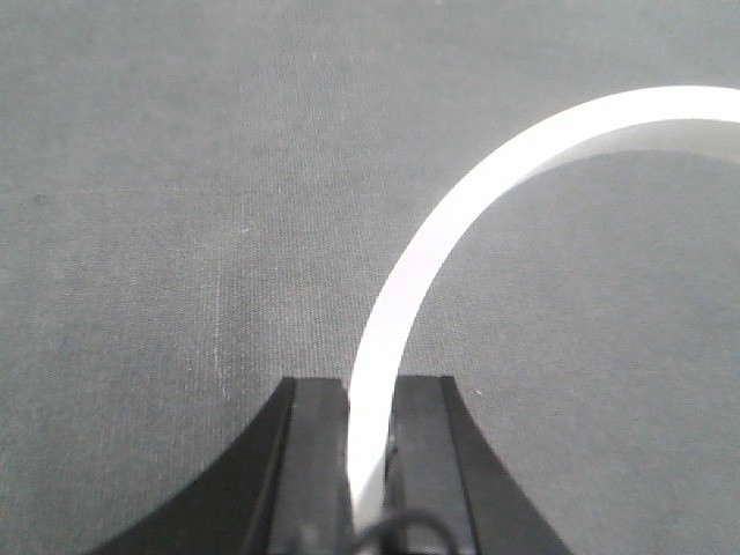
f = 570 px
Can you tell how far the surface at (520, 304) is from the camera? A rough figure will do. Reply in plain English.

Looking through the camera, the surface at (520, 304) is about 0.34 metres away.

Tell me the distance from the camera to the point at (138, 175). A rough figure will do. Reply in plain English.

The point at (138, 175) has a depth from the camera of 0.38 metres.

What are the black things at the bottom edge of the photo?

They look like the fingers of a gripper.

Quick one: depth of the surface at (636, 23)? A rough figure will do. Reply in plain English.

Measured from the camera, the surface at (636, 23) is 0.54 metres away.

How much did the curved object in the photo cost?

The photo doesn't show its price, so I can't tell.

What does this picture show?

A curved white band, partly out of view on the right, is in front of a dark grey fabric-like surface, with black gripper fingers at the bottom edge.

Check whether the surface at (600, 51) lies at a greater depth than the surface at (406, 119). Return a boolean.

True

